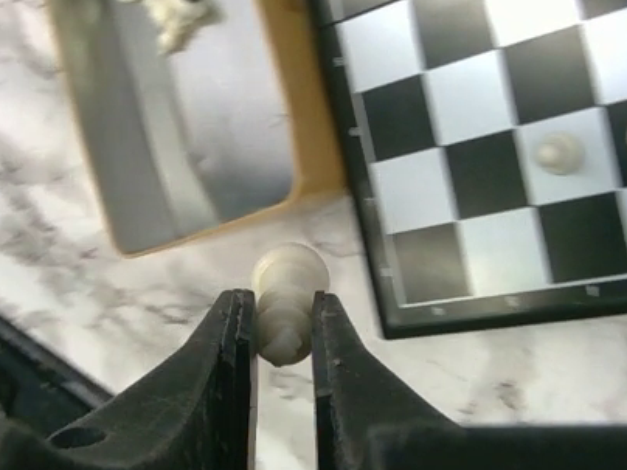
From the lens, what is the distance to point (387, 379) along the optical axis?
0.308 ft

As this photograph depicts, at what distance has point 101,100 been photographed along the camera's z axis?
351 millimetres

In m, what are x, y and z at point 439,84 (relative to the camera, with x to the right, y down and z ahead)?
(0.052, -0.062, 0.274)

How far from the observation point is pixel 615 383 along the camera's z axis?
0.894 ft

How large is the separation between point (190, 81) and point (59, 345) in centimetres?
20.0

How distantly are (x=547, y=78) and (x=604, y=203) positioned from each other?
0.170 feet

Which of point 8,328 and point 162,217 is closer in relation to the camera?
point 162,217

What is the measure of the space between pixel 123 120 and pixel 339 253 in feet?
0.457

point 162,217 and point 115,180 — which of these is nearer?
point 115,180

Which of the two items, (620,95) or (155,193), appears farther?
(155,193)

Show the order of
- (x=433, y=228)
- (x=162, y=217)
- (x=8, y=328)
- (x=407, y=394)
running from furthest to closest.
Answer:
(x=8, y=328) > (x=162, y=217) > (x=433, y=228) > (x=407, y=394)

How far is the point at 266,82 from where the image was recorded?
33.1 cm

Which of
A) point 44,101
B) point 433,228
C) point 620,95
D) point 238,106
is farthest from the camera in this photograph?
point 44,101

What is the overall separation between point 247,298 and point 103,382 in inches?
12.44

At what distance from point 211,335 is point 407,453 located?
8.4 centimetres

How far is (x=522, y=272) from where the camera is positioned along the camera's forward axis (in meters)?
0.268

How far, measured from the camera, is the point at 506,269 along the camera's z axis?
10.68 inches

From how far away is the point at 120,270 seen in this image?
0.401 meters

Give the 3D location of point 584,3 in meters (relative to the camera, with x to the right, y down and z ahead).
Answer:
(0.099, -0.085, 0.244)

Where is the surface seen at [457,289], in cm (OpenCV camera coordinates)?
(6.0, 2.3, 28.3)

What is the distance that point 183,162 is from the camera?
0.362 metres

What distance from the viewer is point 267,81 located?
12.98 inches

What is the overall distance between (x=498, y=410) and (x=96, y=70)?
10.31 inches
